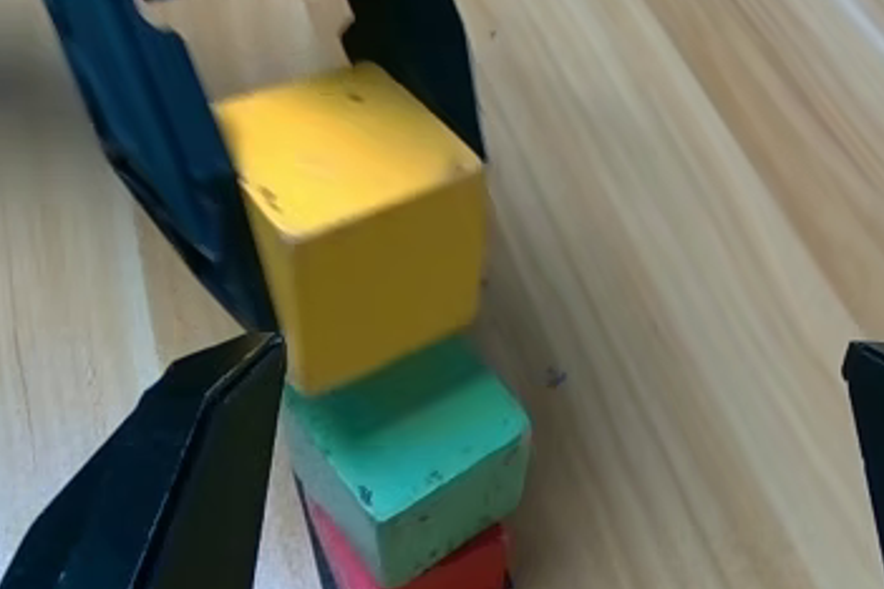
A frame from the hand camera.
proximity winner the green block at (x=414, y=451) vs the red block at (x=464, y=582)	The green block
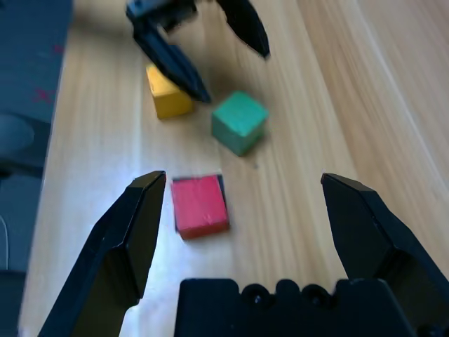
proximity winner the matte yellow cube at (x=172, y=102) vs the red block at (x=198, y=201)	The red block
